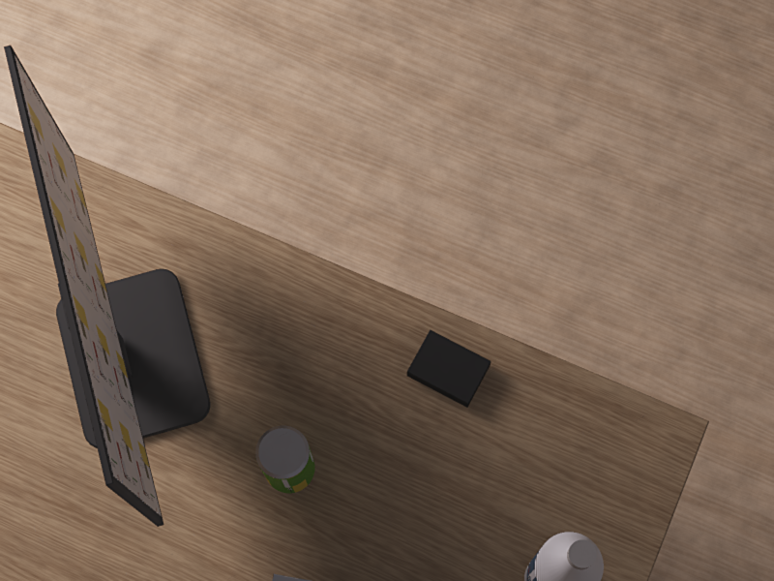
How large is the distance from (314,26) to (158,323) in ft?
3.346

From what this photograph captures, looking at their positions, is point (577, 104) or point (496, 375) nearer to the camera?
point (496, 375)

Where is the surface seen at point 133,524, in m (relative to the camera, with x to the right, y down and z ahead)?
(-0.328, 0.302, 1.828)

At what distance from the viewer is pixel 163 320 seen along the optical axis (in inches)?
74.69

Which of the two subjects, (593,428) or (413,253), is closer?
(593,428)

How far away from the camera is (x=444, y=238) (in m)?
2.606

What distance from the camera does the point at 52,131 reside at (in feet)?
5.534

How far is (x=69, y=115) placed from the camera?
2.687 meters

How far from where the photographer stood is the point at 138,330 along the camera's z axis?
1893mm

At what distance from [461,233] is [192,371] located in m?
0.859

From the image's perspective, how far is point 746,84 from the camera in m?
2.689

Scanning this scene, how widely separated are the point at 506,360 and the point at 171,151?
3.358 feet

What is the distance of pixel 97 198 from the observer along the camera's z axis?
77.16 inches

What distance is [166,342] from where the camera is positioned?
188.8cm

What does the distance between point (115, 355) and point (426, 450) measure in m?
0.431

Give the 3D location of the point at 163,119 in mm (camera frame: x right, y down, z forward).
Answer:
(-423, -324, 2682)

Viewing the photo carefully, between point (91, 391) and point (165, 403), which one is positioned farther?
point (165, 403)
